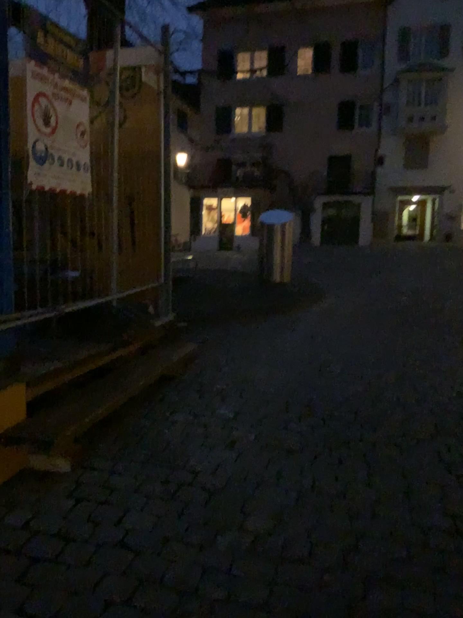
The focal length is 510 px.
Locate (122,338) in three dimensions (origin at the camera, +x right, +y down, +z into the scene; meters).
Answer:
(-0.72, 0.24, 3.43)

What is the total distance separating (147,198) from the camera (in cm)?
411

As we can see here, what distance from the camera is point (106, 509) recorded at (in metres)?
2.19

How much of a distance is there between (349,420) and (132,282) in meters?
1.83

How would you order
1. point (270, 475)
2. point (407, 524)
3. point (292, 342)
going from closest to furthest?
1. point (407, 524)
2. point (270, 475)
3. point (292, 342)

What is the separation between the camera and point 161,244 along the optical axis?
4.48 meters

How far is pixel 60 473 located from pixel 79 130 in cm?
185

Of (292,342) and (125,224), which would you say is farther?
(292,342)

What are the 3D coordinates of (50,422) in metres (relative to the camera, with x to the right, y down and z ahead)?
(-0.85, 0.57, 2.43)

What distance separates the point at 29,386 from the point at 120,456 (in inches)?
23.1

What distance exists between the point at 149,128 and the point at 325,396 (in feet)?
8.03

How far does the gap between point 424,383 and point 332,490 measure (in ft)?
6.03

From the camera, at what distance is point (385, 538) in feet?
6.90

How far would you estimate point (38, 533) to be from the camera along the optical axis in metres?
2.02

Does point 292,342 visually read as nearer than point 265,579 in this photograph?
No

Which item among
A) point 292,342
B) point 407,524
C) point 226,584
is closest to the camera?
point 226,584

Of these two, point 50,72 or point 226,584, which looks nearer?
point 226,584

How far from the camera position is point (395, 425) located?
3.20 meters

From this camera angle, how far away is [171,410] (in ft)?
10.7

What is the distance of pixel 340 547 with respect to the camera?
6.66 feet

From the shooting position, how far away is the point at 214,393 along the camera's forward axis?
11.8 feet

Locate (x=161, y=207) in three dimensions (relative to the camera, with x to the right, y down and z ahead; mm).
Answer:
(-585, -802, 4363)

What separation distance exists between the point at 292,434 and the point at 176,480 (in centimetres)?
84
